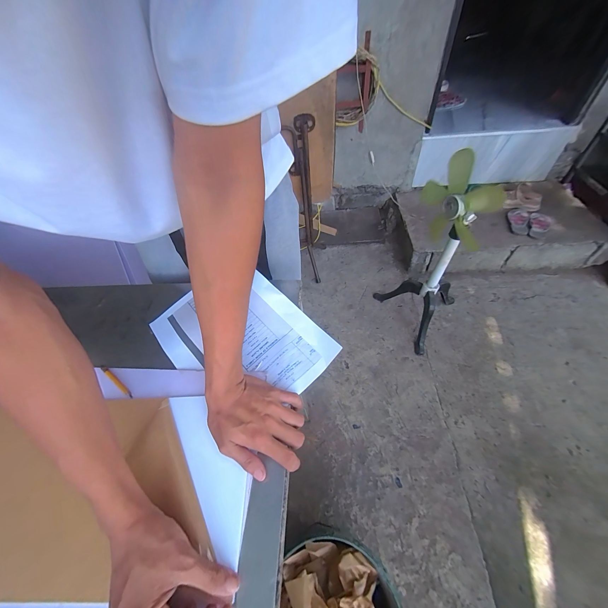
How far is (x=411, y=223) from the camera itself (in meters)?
1.597

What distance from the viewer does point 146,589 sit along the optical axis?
21.5 centimetres

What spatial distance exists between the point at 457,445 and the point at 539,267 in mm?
1066

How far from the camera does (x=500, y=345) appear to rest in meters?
1.196

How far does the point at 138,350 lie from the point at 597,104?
9.602 ft

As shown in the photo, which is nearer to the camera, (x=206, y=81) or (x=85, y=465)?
(x=206, y=81)

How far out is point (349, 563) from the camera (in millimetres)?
574

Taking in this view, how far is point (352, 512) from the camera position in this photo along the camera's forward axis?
86.2 cm

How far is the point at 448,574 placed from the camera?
29.79 inches

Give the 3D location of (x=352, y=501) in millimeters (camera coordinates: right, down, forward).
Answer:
(168, 681, 882)

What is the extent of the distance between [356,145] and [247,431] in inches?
71.16

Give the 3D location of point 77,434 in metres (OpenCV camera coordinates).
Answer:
(-0.214, 0.123, 0.241)

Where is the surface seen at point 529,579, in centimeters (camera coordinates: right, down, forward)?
(64.8, 79.4, 73.5)

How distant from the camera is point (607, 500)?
2.684 ft

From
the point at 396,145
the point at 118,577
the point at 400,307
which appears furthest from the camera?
the point at 396,145

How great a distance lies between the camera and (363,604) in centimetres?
50.3

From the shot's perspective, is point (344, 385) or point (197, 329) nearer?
point (197, 329)

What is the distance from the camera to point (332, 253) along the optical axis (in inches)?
66.83

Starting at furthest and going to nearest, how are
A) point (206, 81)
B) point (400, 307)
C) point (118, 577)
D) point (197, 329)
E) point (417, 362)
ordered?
point (400, 307) > point (417, 362) > point (197, 329) > point (118, 577) > point (206, 81)

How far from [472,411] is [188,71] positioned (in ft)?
4.180

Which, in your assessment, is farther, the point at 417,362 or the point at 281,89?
the point at 417,362

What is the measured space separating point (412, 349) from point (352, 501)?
0.678 meters

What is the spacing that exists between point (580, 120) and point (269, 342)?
266.3 centimetres
